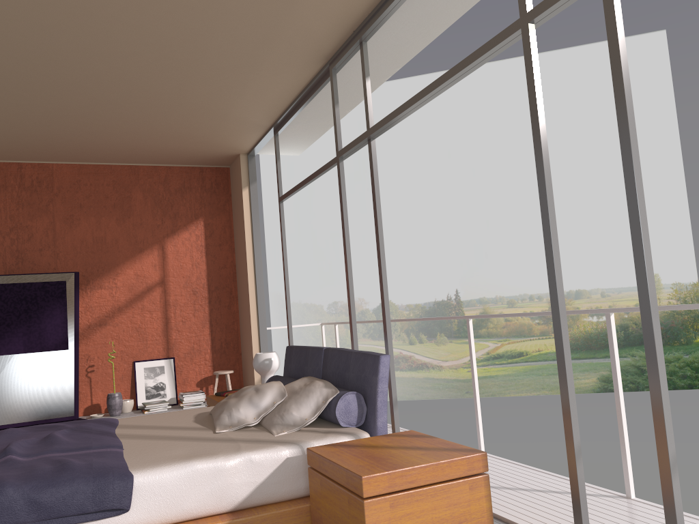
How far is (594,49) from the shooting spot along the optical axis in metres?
22.3

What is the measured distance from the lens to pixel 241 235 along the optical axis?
23.8 ft

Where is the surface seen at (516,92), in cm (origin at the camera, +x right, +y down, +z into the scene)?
(633, -643, 2295)

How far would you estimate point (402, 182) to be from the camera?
23984 millimetres

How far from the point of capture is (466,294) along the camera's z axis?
23.0m

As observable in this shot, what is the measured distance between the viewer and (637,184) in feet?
7.29

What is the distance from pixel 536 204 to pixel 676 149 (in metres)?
5.02

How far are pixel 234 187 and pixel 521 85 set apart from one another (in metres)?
18.3

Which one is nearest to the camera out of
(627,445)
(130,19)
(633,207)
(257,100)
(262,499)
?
(633,207)

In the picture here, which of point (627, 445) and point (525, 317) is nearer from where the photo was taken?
point (627, 445)

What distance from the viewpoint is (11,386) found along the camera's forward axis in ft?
20.0

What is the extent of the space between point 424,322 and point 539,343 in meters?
4.31

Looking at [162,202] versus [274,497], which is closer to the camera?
[274,497]

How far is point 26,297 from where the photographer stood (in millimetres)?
6288

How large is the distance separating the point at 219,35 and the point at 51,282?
3.62 metres

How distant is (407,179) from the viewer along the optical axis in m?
23.9

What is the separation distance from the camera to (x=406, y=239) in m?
23.8

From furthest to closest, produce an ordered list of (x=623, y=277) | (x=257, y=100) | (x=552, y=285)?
1. (x=623, y=277)
2. (x=257, y=100)
3. (x=552, y=285)

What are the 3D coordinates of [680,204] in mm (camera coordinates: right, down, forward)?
(11549, -2014, 21139)

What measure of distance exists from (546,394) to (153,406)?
720 inches

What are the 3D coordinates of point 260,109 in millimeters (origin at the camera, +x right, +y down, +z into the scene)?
(-844, -1445, 5734)

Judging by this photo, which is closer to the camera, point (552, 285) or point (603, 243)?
point (552, 285)

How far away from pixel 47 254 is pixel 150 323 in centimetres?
136
